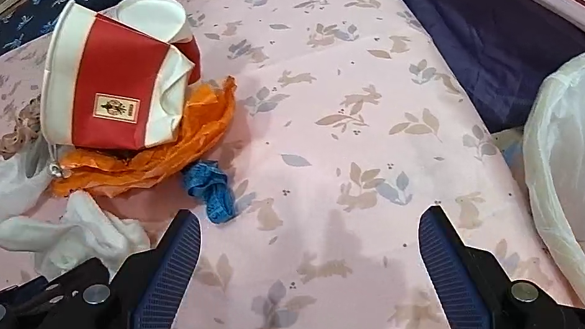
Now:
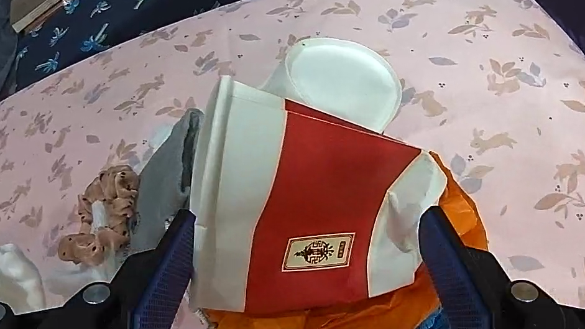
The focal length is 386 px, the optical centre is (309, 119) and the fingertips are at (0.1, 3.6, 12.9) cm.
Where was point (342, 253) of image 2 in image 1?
[131, 112]
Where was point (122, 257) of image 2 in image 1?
[32, 145]
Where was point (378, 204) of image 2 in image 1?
[152, 82]
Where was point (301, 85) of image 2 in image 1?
[122, 16]
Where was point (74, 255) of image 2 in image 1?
[3, 148]
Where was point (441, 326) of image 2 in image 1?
[208, 187]
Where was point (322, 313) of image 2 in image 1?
[124, 159]
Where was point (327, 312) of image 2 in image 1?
[127, 158]
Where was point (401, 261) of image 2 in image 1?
[165, 123]
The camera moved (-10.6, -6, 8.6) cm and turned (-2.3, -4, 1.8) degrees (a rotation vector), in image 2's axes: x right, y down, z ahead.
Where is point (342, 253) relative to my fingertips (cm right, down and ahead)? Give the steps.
Match in image 1: (131, 112)
Lens distortion: too large to triangulate
Estimated depth ≈ 13.7 cm
Right of the camera ≈ 1.2 cm
Down from the camera ≈ 5.0 cm
Offset = (right, down, depth) - fingertips = (1.2, 5.0, 13.7) - (0.1, 3.6, 12.9) = (1.1, 1.4, 0.8) cm
Between the fingers? maybe
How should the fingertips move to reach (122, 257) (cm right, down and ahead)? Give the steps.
Match in image 1: (32, 145)
Lens distortion: too large to triangulate
Estimated depth ≈ 18.9 cm
Right of the camera ≈ -10.5 cm
Down from the camera ≈ 7.8 cm
Offset = (right, down, depth) - fingertips = (-10.5, 7.8, 18.9) - (0.1, 3.6, 12.9) = (-10.6, 4.2, 6.0) cm
Between the fingers? no
